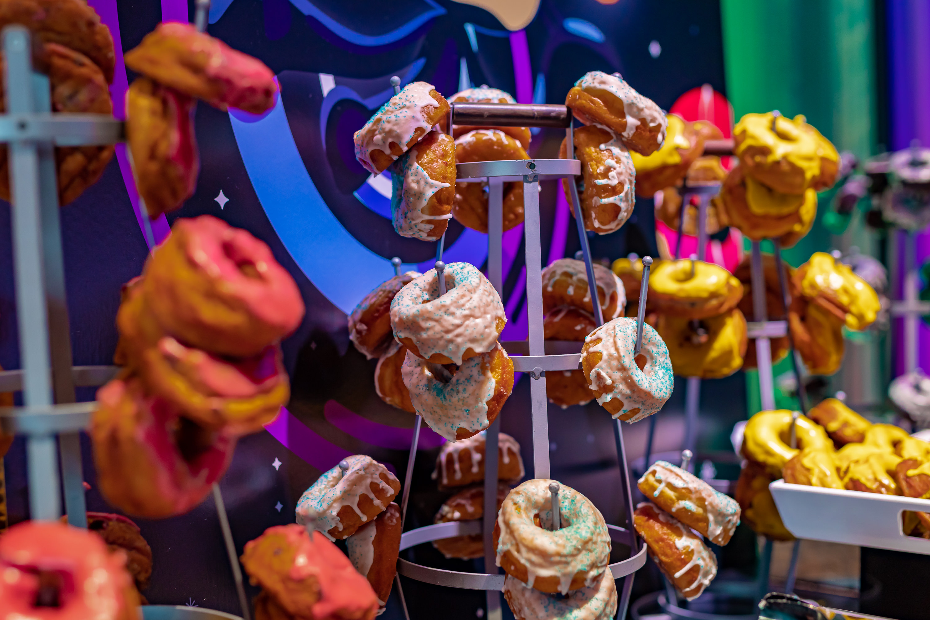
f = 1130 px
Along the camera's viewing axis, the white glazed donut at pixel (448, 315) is 83 cm out.
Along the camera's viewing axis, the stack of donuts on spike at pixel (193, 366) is 64 cm out.
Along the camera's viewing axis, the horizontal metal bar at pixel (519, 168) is 90 cm out.
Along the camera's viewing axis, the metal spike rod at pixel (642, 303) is 89 cm out.
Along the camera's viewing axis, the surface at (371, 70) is 107 cm out.
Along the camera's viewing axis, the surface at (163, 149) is 67 cm out.
